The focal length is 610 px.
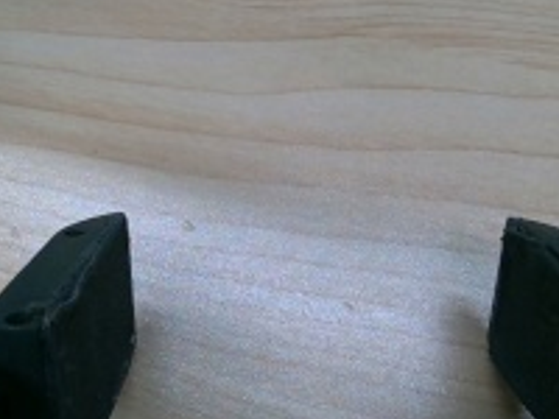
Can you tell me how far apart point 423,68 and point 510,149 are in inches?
1.07

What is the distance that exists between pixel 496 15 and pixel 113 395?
0.409 feet

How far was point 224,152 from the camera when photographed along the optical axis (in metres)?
0.13

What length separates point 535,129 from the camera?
13.2cm

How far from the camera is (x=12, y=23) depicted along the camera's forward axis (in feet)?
0.47

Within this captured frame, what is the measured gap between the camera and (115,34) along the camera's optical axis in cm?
14.3

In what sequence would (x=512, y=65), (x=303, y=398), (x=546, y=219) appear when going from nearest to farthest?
1. (x=303, y=398)
2. (x=546, y=219)
3. (x=512, y=65)

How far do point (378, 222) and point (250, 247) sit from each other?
25 mm

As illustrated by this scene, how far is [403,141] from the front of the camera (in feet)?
0.42

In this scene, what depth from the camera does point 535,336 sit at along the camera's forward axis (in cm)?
8.1

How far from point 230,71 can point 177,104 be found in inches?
0.59

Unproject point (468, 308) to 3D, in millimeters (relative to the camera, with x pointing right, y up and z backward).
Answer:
(34, -18, -109)

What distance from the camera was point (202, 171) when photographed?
0.404ft

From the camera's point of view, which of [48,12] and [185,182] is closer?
[185,182]

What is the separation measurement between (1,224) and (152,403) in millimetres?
47

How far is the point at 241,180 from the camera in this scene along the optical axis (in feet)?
0.40

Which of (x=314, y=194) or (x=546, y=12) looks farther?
(x=546, y=12)

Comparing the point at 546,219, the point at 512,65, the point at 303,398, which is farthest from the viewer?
the point at 512,65

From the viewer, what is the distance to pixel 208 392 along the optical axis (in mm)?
100

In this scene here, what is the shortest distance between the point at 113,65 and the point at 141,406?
0.254 feet

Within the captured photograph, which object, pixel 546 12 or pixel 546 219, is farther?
pixel 546 12

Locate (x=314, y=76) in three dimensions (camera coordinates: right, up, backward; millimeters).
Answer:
(8, 29, -138)

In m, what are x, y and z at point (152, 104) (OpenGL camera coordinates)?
(-0.028, 0.023, -0.132)
